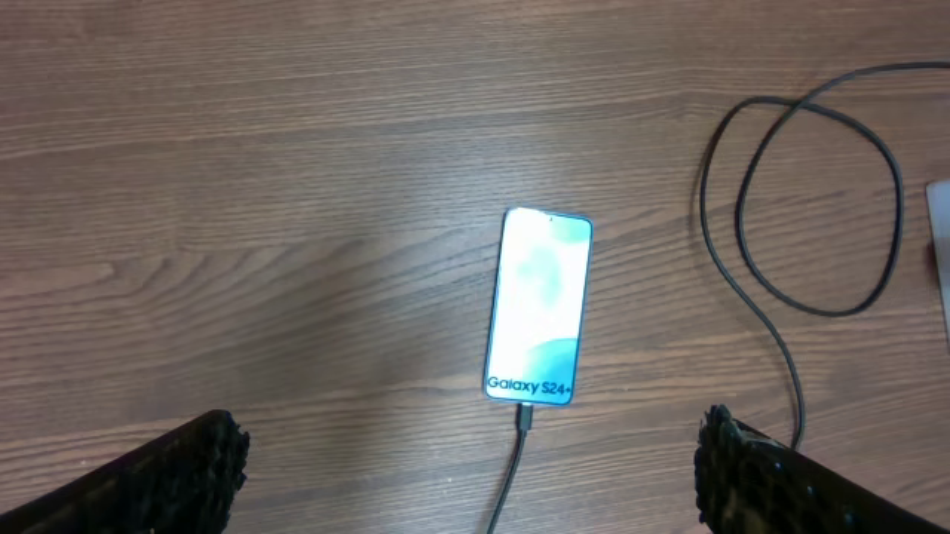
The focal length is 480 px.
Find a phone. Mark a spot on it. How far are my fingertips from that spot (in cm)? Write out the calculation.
Where the fingertips would meet: pixel (471, 438), depth ≈ 9.5 cm
Phone: pixel (545, 238), depth ≈ 40.1 cm
Forward = object depth - fingertip depth = 40.1 - 9.5 = 30.6 cm
Right of the fingertips ≈ 5.8 cm
Down from the fingertips ≈ -5.8 cm
Distance = √(forward² + right² + down²) = √(30.6² + 5.8² + (-5.8)²) = 31.7 cm
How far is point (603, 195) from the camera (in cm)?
41.9
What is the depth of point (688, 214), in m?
0.430
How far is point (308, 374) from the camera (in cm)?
38.0
